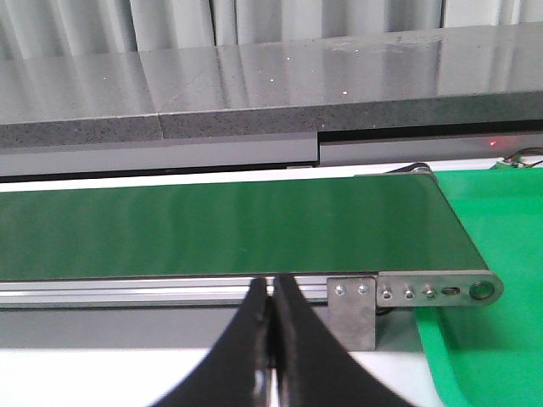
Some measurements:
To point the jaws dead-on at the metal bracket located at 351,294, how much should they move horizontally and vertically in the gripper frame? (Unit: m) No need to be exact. right 0.06 and down 0.10
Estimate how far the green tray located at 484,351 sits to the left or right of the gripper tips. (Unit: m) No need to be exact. right 0.15
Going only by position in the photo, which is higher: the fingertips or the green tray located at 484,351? the fingertips
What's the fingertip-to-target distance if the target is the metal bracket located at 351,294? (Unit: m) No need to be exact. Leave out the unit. 0.19
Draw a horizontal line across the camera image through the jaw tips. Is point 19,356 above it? no
